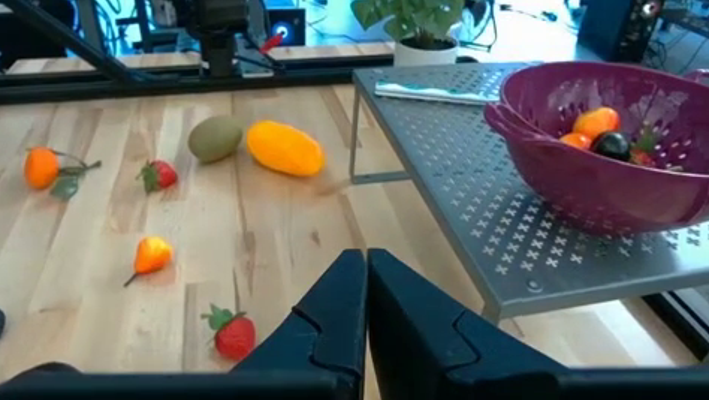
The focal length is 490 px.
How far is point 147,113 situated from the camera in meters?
0.691

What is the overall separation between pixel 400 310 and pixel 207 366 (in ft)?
1.096

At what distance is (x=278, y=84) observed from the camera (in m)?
0.780

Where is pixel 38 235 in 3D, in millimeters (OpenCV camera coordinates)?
(-318, 36, 470)

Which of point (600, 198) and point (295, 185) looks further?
point (295, 185)

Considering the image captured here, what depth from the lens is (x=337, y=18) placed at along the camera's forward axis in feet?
11.526

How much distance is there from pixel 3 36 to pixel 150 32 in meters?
1.254

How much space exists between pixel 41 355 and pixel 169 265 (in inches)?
4.93

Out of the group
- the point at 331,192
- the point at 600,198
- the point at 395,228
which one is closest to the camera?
the point at 600,198

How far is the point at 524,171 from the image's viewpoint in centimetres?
27.9

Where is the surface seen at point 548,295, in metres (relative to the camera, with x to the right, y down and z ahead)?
(0.102, 0.050, 0.264)

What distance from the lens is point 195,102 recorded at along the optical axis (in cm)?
72.5

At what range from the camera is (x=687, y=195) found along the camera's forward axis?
0.779 feet

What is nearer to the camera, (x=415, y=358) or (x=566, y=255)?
(x=415, y=358)

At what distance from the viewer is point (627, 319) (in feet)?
1.421

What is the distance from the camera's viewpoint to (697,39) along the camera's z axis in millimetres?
3248

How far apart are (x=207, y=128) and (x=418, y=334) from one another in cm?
55.3

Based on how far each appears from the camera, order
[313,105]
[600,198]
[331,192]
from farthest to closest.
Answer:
[313,105] → [331,192] → [600,198]

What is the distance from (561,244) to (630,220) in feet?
0.143

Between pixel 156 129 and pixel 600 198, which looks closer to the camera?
pixel 600 198

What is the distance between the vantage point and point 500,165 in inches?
14.44

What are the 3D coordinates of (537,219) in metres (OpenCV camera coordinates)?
(0.116, 0.012, 0.317)

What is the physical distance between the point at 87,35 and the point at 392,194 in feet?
5.035
